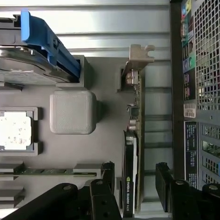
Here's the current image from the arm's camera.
The distance from the camera to the drive @ (23, 63) is 5 in.
The z-distance from the camera to the grey tray @ (107, 82) is 10 in.
The segment joining the grey tray @ (107, 82) and the raised grey block @ (73, 112) has a length of 6 in.
Along the camera's viewing axis, the cpu @ (15, 131) is 10 in out.
The distance from the camera to the memory stick @ (46, 172) is 10 in.
